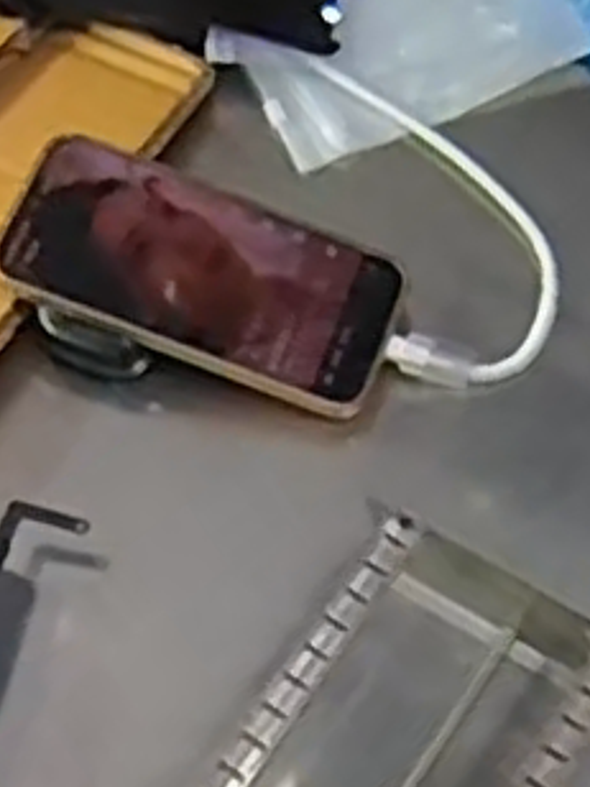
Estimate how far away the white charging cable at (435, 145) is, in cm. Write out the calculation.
Opposite edges: (257, 38), (465, 392)
True span ≈ 17.9 cm
Span in the image = √((465 - 257)² + (392 - 38)²) = 411 px
Focal length ≈ 1480 px
Distance = focal length × true span / span in the image = 1480 × 17.9 / 411 = 64.5 cm
